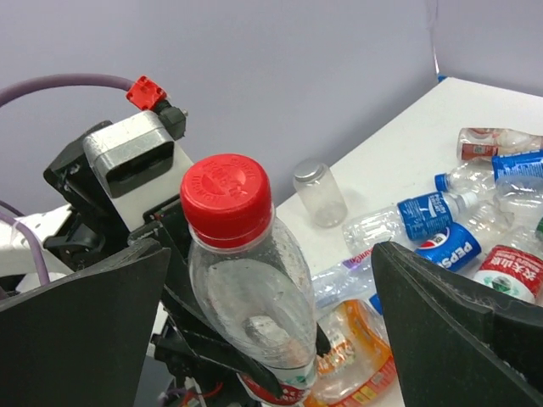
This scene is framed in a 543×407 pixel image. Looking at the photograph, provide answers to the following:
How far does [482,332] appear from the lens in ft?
0.24

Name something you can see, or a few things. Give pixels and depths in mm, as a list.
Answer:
- bottle [245, 254]: 134 mm

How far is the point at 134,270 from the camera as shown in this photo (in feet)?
0.38

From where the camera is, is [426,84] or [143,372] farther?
[426,84]

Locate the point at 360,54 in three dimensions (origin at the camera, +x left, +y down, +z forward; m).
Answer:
(-0.191, -0.321, 0.788)

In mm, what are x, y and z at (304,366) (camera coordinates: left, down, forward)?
(-17, 83, 186)

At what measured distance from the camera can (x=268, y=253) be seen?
0.453 ft

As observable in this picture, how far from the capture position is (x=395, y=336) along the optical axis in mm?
122

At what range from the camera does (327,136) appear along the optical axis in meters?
0.85

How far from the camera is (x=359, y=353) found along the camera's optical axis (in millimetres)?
465

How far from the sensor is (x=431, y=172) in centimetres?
69.1

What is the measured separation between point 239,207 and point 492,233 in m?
0.51

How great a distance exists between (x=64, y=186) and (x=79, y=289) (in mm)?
192

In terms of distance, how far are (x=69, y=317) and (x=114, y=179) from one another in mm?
130

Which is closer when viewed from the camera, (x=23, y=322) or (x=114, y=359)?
(x=23, y=322)

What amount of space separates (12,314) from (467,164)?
2.202 ft

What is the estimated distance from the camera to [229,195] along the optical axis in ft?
0.40

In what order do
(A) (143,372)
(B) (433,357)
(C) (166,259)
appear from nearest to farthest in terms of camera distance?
(B) (433,357) < (C) (166,259) < (A) (143,372)
